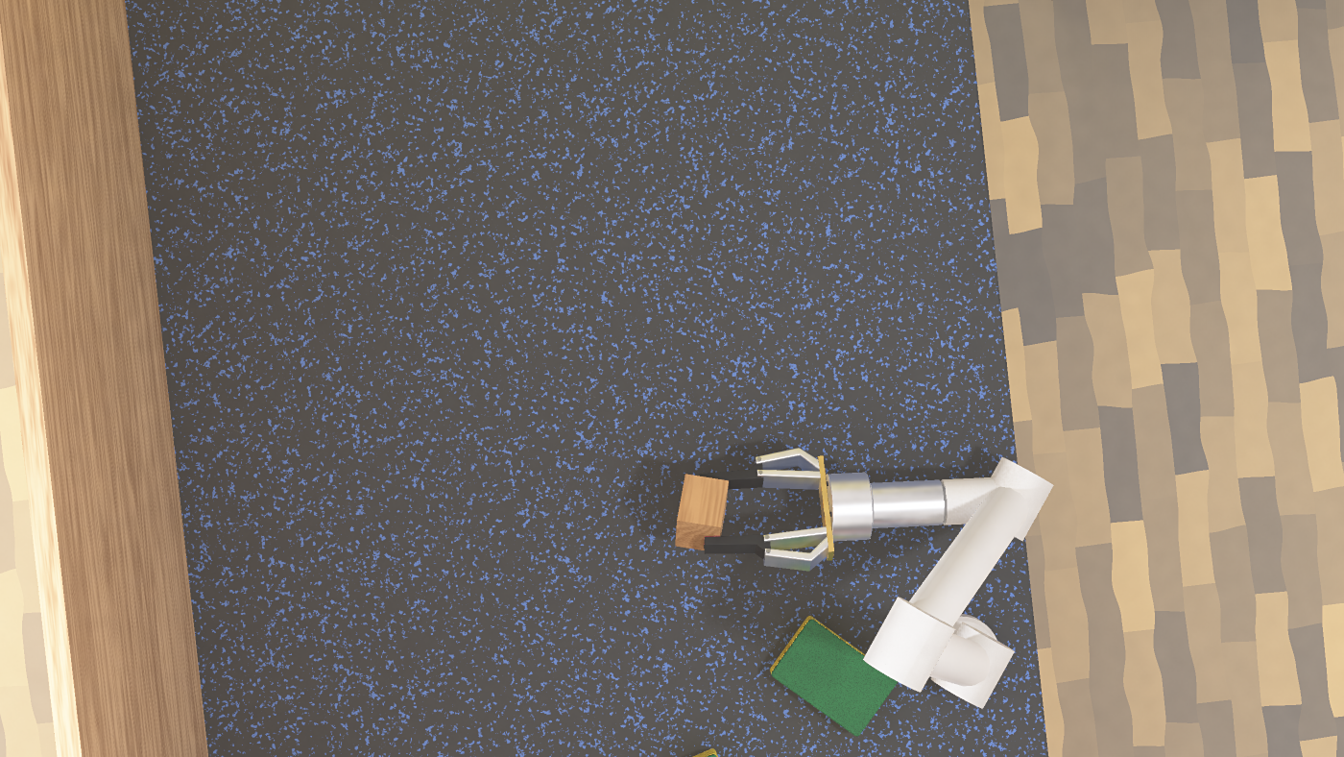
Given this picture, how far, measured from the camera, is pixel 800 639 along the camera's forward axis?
2340 millimetres

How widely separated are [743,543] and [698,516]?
0.052 m

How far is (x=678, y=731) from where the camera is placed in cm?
237.4

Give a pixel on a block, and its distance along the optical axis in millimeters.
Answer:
(701,510), 2258 millimeters

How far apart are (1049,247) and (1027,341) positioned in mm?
125

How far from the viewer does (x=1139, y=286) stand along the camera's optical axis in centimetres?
298.8

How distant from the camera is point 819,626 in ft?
7.677

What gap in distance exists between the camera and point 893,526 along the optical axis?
2.293 meters

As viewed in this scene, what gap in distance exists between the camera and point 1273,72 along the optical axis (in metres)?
2.986

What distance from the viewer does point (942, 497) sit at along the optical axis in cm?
228.0

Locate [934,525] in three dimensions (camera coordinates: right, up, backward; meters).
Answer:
(0.261, -0.146, -2.296)

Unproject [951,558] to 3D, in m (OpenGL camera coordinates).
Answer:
(0.261, -0.168, -2.150)

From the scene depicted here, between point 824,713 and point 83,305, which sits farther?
point 824,713

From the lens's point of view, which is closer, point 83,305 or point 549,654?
point 83,305

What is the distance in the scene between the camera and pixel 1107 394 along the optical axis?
117.71 inches

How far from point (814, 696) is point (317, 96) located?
2.610 ft

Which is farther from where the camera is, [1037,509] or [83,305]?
[1037,509]

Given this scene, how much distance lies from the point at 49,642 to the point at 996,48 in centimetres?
157.6
